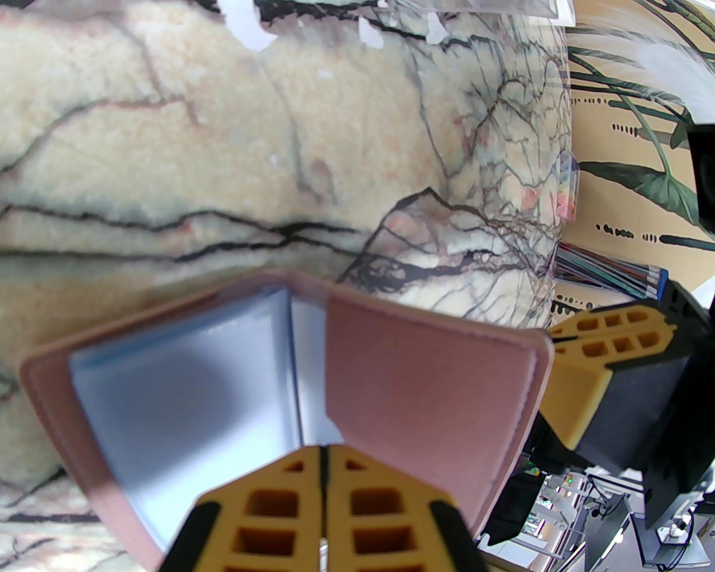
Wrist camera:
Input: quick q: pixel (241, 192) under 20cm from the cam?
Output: yes
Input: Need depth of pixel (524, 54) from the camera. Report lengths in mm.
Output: Its depth is about 252mm.
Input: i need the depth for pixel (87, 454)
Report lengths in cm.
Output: Maybe 7.3cm.
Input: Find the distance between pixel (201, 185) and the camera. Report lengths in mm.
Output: Looks like 91mm.
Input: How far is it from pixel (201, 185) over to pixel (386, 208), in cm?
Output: That's roughly 8.0cm.
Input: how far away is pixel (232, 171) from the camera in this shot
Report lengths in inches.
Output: Estimated at 3.8in.
